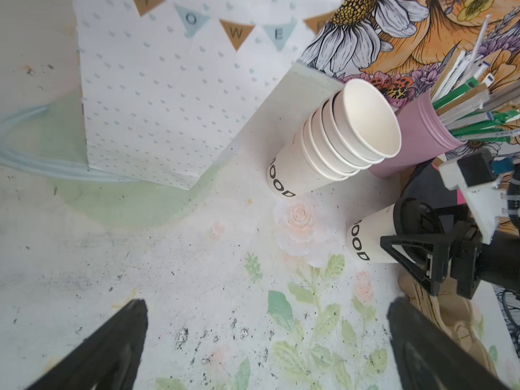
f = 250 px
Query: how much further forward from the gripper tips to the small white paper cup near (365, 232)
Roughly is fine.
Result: I'd say 0.24m.
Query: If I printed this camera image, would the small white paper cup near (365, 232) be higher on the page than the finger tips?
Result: Yes.
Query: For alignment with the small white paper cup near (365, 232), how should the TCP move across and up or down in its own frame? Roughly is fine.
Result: Shift 0.15m right and 0.16m down.
